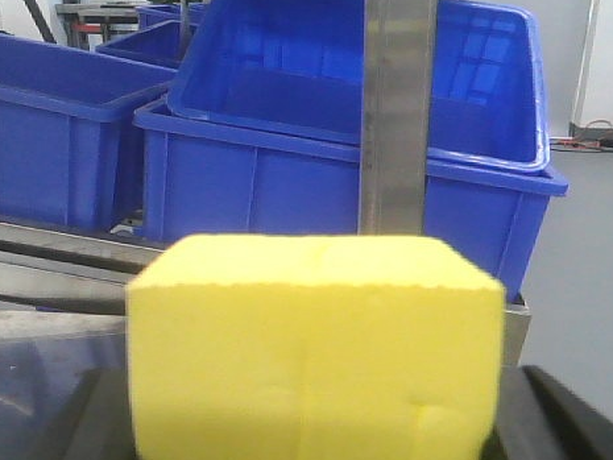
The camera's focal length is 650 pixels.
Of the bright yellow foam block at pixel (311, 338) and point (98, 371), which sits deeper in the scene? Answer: point (98, 371)
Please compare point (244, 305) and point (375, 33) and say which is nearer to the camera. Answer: point (244, 305)
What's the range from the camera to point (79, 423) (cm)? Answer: approx. 9.4 cm
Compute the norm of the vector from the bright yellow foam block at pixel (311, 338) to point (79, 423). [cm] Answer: approx. 3.6 cm
